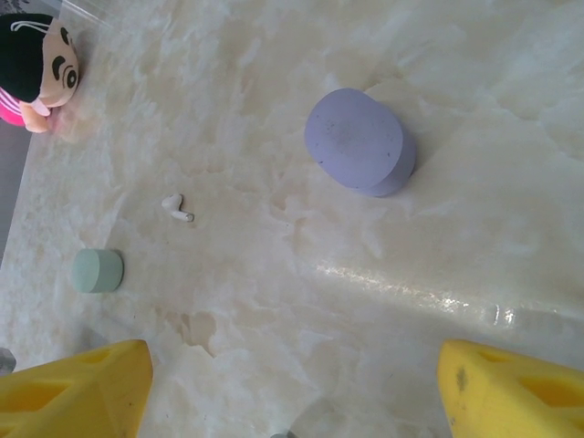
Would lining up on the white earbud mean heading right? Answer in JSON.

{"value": false}

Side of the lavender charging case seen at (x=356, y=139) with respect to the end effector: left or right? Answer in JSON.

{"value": "right"}

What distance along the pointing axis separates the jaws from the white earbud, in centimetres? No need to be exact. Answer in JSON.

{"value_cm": 19}

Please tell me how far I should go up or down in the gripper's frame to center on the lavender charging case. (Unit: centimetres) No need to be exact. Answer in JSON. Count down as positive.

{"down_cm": -3}

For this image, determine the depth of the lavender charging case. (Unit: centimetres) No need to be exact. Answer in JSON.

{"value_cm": 17}

